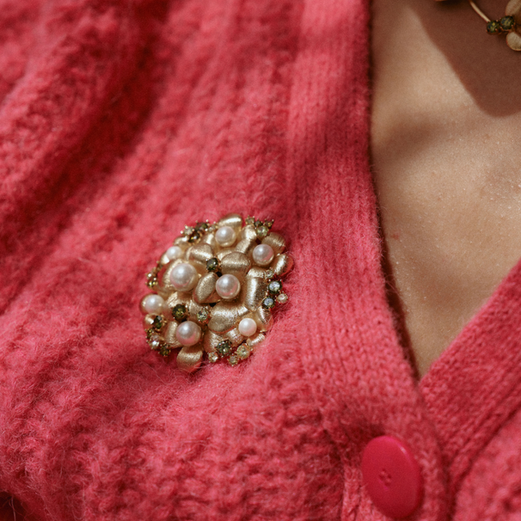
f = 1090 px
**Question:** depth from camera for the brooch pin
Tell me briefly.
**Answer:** The camera sees the brooch pin at a depth of 304 mm.

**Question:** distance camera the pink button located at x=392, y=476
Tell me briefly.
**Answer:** The pink button located at x=392, y=476 lies at roughly 273 mm from the camera.

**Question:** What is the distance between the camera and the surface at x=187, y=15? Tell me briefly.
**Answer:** Along the camera's viewing axis, the surface at x=187, y=15 is 360 mm out.

